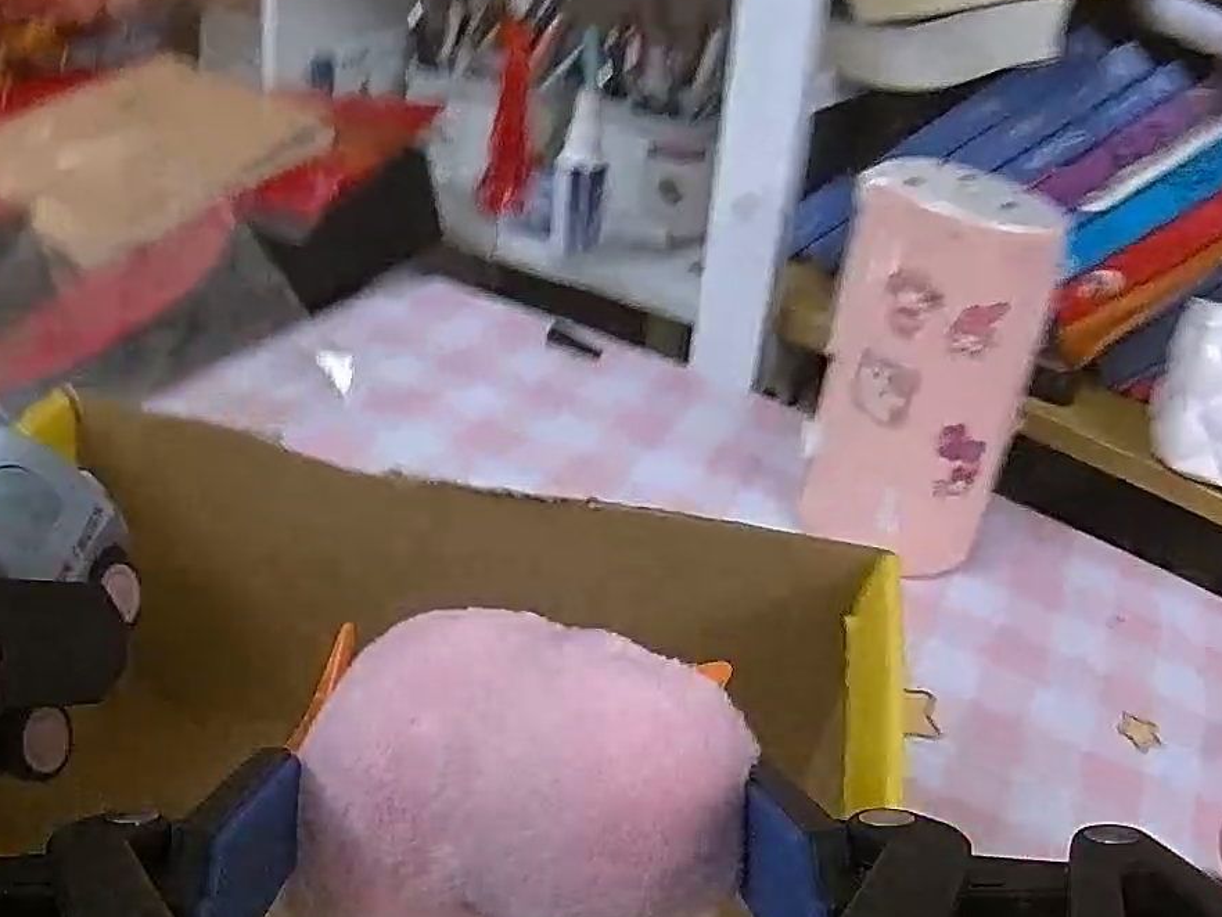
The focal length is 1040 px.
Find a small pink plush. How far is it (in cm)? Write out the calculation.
Position in the image: (528, 780)
Endpoints: (304, 778), (742, 811)
Span in the image = √((742 − 304)² + (811 − 778)²) = 439 px
Physical span ≈ 5.4 cm
Depth = focal length × physical span / span in the image = 1040 × 5.4 / 439 = 12.8 cm
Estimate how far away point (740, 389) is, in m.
0.548
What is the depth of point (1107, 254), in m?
0.472
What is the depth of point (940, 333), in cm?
36.3
